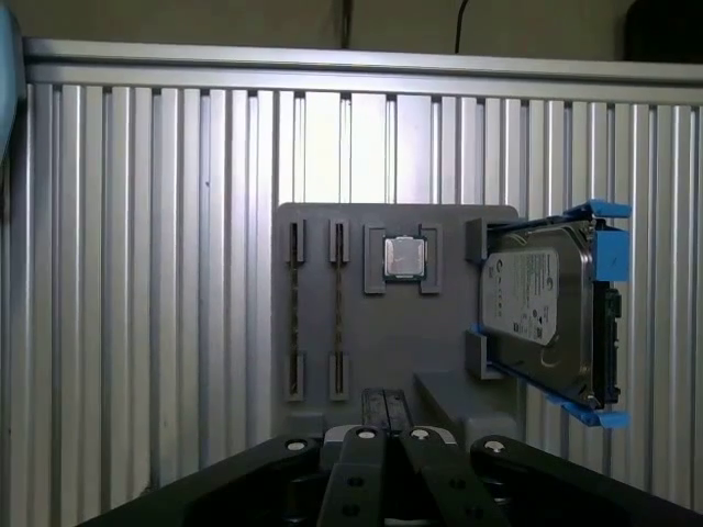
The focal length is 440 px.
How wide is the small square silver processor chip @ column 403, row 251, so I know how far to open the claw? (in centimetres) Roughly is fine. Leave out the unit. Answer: 3
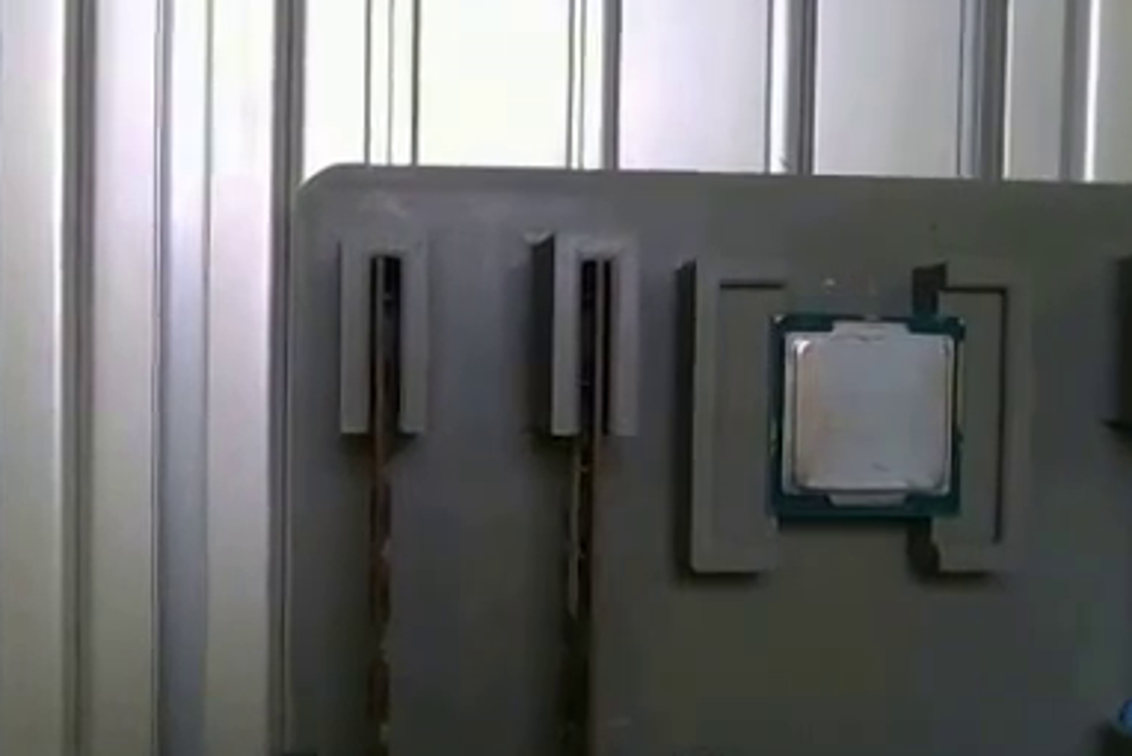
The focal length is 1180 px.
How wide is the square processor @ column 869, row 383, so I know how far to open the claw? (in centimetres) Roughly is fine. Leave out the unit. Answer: 3
